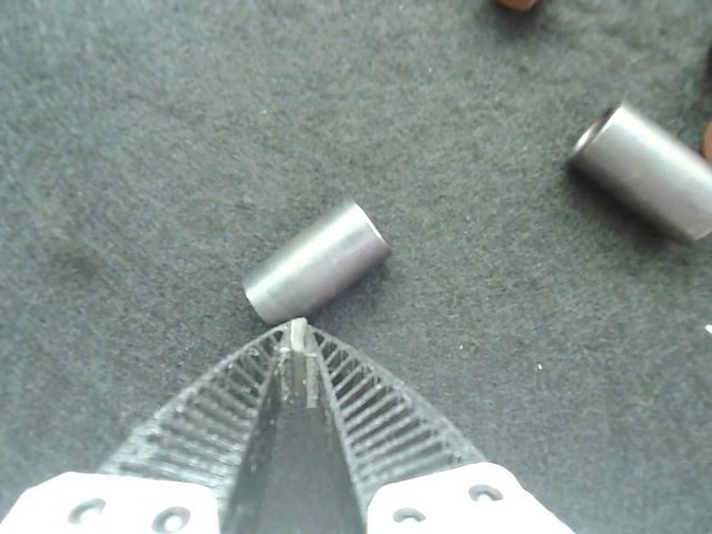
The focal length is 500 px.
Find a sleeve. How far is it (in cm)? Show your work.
Location: (317, 261)
Opposite edges: (255, 311), (373, 224)
Size in the image = sqrt((373 - 255)**2 + (311 - 224)**2) = 147 px
Real size ~ 4.1 cm
Depth = focal length * real size / size in the image = 500 * 4.1 / 147 = 13.9 cm
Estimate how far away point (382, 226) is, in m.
0.153
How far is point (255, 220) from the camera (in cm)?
15.3
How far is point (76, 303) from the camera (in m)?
0.157
